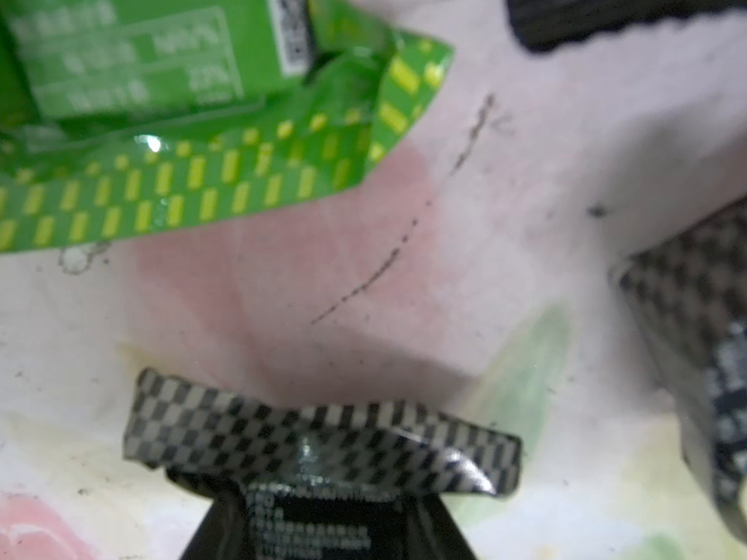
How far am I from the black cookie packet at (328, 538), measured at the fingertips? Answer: 2 cm
